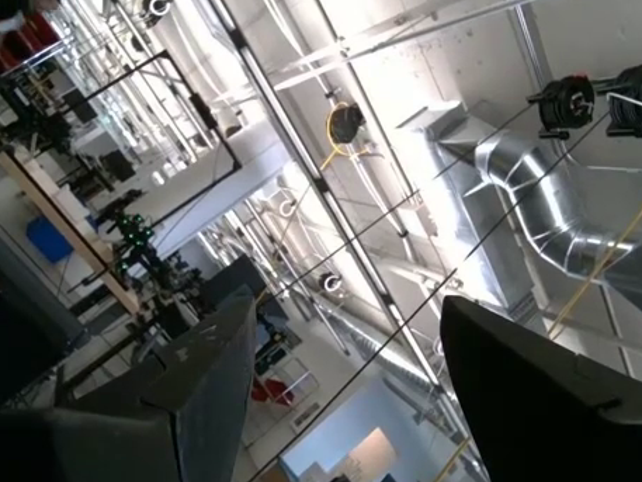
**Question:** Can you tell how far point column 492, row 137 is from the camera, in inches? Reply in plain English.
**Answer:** The z-distance from the camera to point column 492, row 137 is 103.2 in.

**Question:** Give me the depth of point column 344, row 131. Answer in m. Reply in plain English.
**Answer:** Point column 344, row 131 appears at a camera distance of 3.941 m.

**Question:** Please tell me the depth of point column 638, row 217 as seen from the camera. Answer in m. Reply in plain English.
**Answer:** The estimated depth of point column 638, row 217 from the camera is 2.289 m.

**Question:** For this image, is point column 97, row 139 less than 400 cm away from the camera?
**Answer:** Yep

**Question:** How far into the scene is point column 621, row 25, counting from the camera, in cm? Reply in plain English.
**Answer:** The range from the camera to point column 621, row 25 is 198.8 cm.

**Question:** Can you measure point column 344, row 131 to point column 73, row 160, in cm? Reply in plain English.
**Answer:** A straight line from point column 344, row 131 to point column 73, row 160 would be 215.9 cm long.

